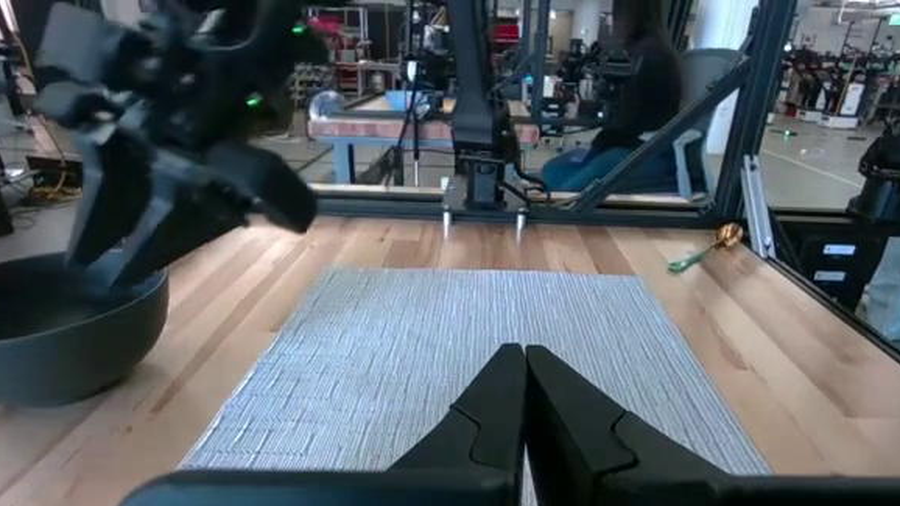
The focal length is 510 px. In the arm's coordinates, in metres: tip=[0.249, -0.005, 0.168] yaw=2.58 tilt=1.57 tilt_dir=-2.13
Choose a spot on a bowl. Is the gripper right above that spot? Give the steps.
Bowl: at (70, 329)
Where the gripper would land: below the picture
Offset right in the picture ≈ -0.266 m
Offset up in the picture ≈ 0.185 m
Picture right, in the arm's axes = (cos(yaw), sin(yaw)) = (cos(2.58), sin(2.58)) = (-0.846, 0.533)
Picture up, in the arm's axes = (-sin(yaw), cos(yaw)) = (-0.533, -0.846)
Move = offset right × picture right + offset up × picture up = -0.266 × (-0.846, 0.533) + 0.185 × (-0.533, -0.846) = (0.126, -0.298) m
New position = tip + move = (0.249, -0.005) + (0.126, -0.298) = (0.375, -0.303) m
Length of the move = √(0.126² + (-0.298)²) = 0.324 m
Lined up (within 0.02 m)? 0.324 ≥ 0.02, so no
